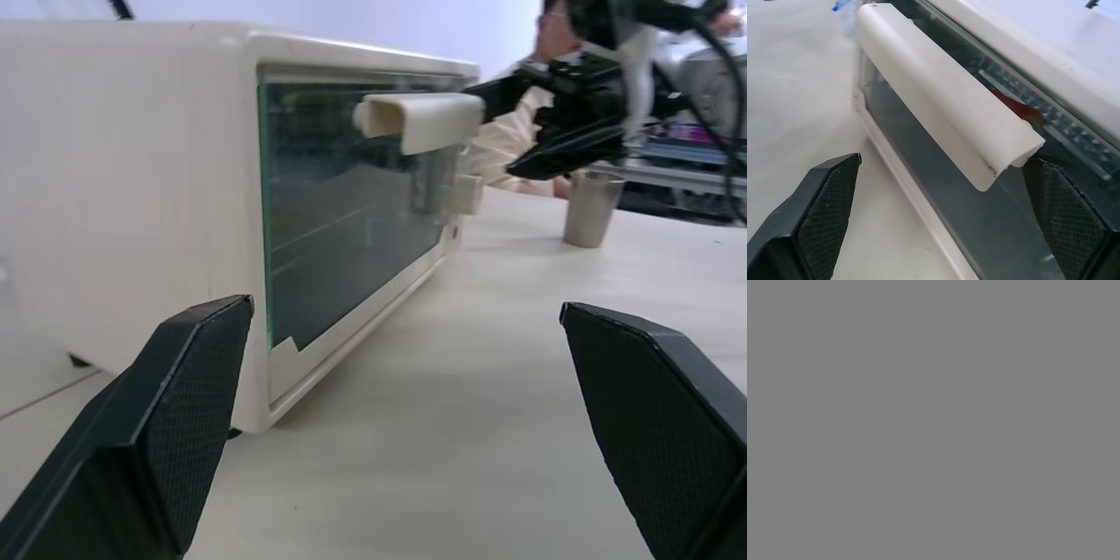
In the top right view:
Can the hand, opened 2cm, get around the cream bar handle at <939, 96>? no
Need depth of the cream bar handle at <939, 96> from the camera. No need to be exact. 9cm
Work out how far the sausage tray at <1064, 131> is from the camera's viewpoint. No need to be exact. 9cm
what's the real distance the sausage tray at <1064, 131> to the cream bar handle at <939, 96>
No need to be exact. 5cm
